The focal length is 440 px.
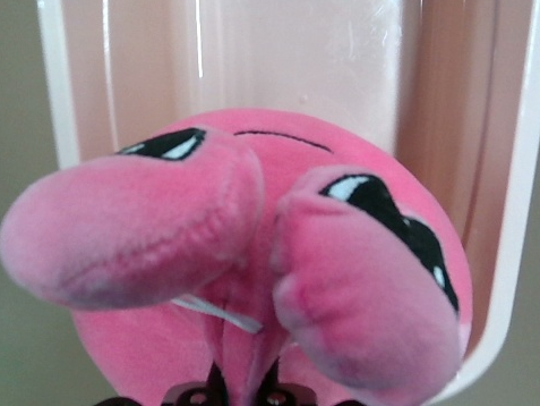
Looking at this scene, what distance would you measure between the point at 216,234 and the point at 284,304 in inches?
0.92

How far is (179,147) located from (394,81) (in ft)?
0.831

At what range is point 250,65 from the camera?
0.333m

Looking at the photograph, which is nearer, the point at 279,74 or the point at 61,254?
the point at 61,254

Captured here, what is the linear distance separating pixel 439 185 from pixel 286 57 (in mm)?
146

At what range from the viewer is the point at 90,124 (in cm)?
23.8

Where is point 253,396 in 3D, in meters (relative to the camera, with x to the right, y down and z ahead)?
(-0.005, 0.055, 0.123)

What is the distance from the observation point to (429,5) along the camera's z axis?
0.307 meters

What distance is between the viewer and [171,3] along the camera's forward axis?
0.316 meters

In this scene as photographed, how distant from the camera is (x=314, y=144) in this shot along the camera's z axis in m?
0.138

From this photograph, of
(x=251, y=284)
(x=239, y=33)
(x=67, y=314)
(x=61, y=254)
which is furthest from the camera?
(x=67, y=314)

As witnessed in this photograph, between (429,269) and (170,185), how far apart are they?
0.216ft

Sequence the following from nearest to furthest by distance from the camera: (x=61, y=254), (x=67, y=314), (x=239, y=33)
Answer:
(x=61, y=254), (x=239, y=33), (x=67, y=314)

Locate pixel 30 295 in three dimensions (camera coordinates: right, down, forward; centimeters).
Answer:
(-22.8, 8.8, 41.8)

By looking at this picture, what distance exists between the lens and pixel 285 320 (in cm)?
10.6

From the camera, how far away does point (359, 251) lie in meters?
0.103

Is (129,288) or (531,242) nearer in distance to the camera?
(129,288)

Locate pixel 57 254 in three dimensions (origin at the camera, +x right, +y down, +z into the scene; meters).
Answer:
(-0.044, 0.011, 0.092)

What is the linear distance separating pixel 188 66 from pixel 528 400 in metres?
0.407

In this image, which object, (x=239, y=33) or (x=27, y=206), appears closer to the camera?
(x=27, y=206)

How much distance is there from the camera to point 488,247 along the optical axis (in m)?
0.230

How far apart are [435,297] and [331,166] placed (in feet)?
0.144

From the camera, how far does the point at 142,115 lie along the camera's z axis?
288mm
